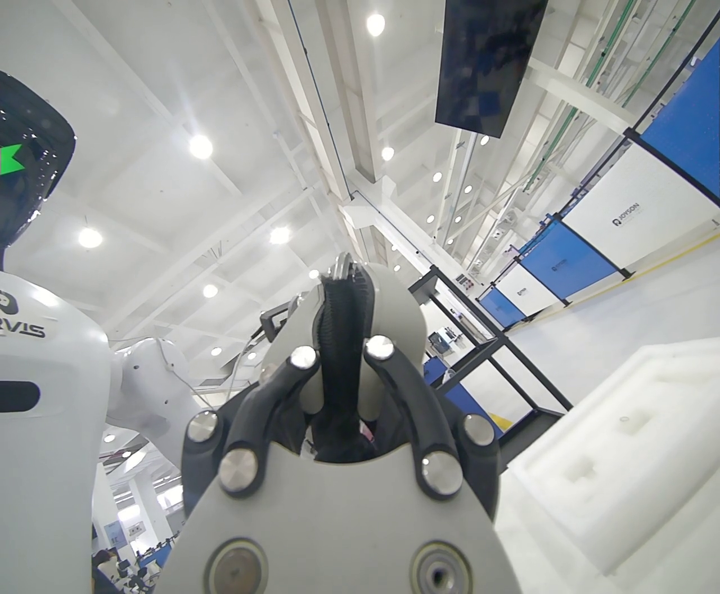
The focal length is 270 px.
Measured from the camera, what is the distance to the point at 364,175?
197.51 inches

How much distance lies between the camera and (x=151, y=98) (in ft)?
9.284

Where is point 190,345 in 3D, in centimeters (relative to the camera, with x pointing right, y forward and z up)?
(-341.7, 586.8, -128.6)

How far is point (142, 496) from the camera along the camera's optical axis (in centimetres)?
468.9

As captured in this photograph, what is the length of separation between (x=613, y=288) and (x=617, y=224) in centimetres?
87.9

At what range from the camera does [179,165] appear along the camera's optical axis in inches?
137.54

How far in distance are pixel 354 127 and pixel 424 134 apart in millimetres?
1641

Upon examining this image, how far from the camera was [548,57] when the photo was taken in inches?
143.61

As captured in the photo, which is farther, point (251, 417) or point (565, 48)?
point (565, 48)

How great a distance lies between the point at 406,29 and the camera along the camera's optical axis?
3.502 meters

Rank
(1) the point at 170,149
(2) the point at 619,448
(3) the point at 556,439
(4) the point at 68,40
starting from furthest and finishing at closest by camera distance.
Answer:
(1) the point at 170,149
(4) the point at 68,40
(3) the point at 556,439
(2) the point at 619,448

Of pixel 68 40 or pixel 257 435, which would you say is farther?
pixel 68 40

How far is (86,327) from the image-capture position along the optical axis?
0.274 meters

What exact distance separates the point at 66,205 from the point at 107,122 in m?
1.132

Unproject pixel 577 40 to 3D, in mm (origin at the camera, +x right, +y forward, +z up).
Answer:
(3497, 3520, 3719)

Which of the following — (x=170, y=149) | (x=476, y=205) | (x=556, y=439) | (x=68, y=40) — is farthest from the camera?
(x=476, y=205)

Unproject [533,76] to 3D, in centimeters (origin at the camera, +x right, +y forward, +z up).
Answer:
(208.4, 274.3, 234.1)

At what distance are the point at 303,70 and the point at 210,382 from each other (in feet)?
22.331

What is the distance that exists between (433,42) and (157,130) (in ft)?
13.475

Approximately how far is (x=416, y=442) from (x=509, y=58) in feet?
12.333

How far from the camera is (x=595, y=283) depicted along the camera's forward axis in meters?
3.321

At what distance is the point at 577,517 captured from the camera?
235 mm

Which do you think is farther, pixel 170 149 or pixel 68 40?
pixel 170 149
